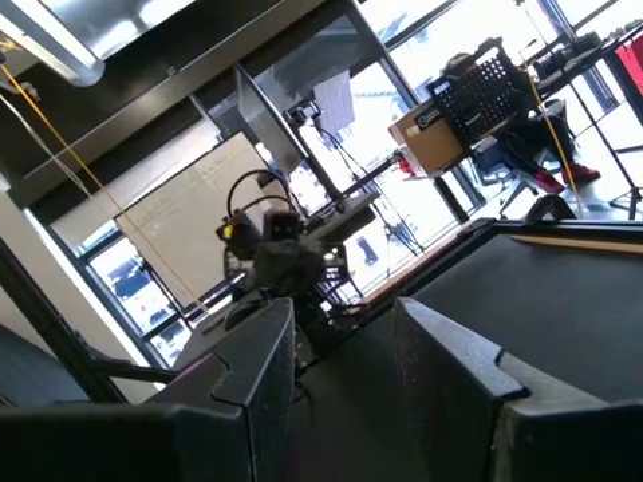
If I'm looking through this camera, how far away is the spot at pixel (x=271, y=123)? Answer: 1.33m.
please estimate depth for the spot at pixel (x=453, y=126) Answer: 2.36m.
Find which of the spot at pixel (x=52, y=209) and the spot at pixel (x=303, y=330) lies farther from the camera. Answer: The spot at pixel (x=52, y=209).
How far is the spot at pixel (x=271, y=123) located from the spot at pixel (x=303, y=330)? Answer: 0.78m.
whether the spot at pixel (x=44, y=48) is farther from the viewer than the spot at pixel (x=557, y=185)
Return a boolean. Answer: False
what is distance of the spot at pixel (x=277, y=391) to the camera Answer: 0.08m.
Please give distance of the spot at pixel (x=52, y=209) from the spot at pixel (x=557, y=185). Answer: 3.91m.
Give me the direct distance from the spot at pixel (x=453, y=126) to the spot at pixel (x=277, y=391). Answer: 2.47m.
